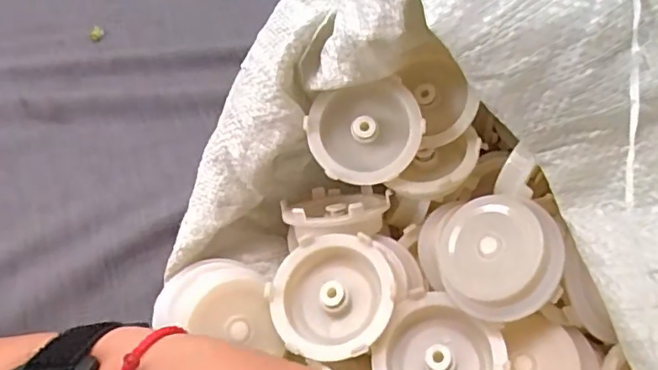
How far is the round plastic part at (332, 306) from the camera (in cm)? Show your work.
Opposite edges: (331, 234), (331, 363)
Real size ≈ 6.1 cm
Size in the image = 363 − 234 = 129 px
Focal length ≈ 560 px
Depth = focal length × real size / size in the image = 560 × 6.1 / 129 = 26.5 cm
